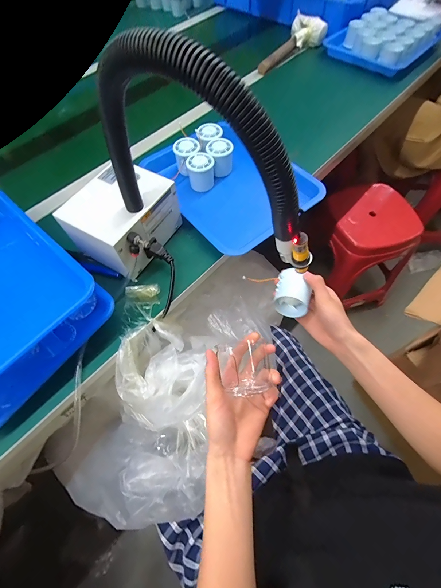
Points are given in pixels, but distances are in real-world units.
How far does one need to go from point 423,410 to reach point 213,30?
1541 millimetres

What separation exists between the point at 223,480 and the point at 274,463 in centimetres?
24.7

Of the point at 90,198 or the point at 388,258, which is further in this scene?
the point at 388,258

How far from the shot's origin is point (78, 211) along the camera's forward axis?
1.440 ft

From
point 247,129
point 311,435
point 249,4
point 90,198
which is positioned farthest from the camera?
point 249,4

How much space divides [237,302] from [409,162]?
0.930 metres

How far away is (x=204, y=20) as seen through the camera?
1153mm

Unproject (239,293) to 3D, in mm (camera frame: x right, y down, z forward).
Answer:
(45, -2, 655)

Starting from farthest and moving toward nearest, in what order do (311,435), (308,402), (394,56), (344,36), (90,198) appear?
(344,36) > (394,56) > (308,402) > (311,435) > (90,198)

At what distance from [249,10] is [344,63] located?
48.1 cm

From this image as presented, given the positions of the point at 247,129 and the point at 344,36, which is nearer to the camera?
the point at 247,129

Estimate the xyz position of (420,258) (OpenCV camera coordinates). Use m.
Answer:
(0.941, -0.169, 1.308)

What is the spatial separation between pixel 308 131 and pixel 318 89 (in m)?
0.208

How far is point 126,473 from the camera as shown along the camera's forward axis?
44.9 centimetres

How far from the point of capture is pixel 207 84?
204 mm

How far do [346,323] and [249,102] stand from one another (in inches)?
11.85

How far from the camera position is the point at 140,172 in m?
0.476

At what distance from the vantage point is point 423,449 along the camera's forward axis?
1.158ft

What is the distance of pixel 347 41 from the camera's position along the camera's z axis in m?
0.851

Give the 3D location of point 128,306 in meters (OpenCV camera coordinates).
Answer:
(-0.156, 0.021, 0.472)

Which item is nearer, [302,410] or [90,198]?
[90,198]

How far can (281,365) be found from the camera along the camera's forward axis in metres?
0.626

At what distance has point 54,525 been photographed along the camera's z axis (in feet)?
2.970
